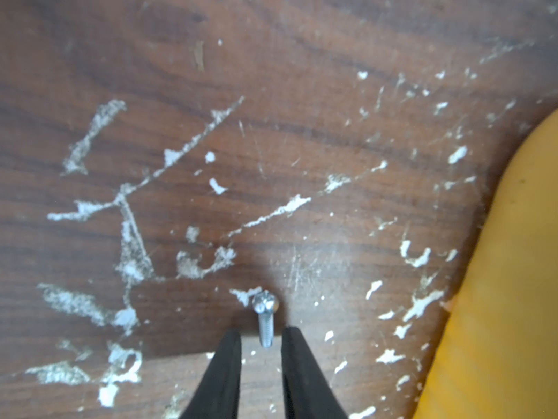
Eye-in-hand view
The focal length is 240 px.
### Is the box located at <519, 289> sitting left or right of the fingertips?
Looks like right.

